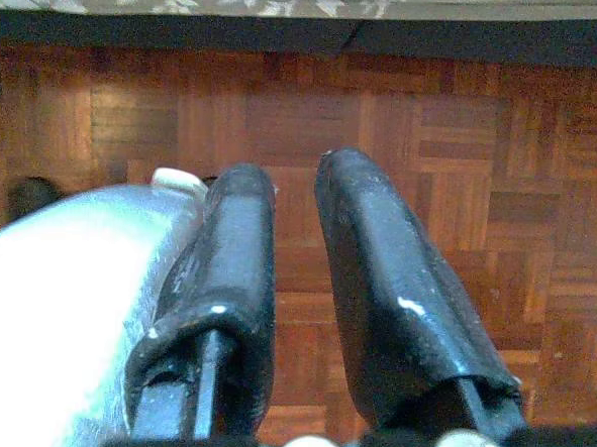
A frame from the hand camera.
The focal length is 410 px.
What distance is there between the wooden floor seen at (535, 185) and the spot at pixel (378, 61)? ~35.9 centimeters
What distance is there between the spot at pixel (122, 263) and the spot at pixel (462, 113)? ~67.3 centimeters
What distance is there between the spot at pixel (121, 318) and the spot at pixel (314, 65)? ~59.6 centimeters
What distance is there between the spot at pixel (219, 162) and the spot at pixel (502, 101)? ~49.0 centimeters
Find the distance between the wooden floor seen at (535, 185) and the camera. ~71.9 centimeters
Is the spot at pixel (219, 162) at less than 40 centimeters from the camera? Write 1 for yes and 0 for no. 0
